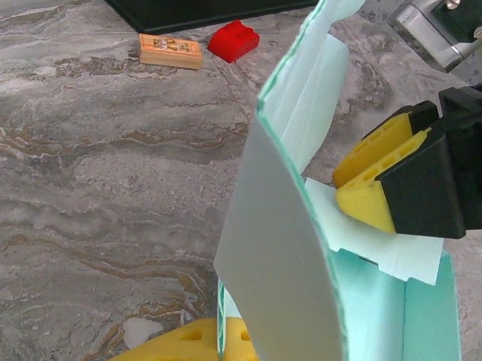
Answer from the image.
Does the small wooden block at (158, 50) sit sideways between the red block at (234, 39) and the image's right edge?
no
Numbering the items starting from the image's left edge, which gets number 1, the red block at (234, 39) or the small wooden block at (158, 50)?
the small wooden block
